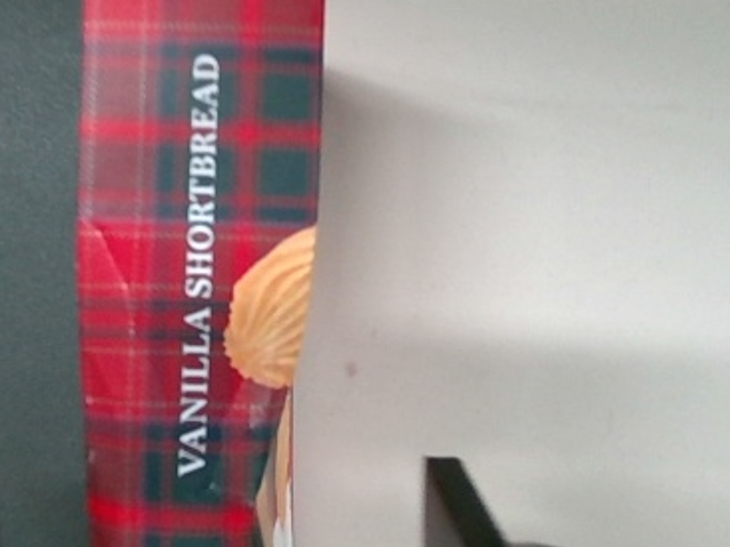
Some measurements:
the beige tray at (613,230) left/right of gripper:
right
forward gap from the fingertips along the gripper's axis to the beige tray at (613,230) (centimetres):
6.8
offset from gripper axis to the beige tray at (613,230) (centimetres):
11.6 to the right, then 3.9 up
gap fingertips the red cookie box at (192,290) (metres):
0.054
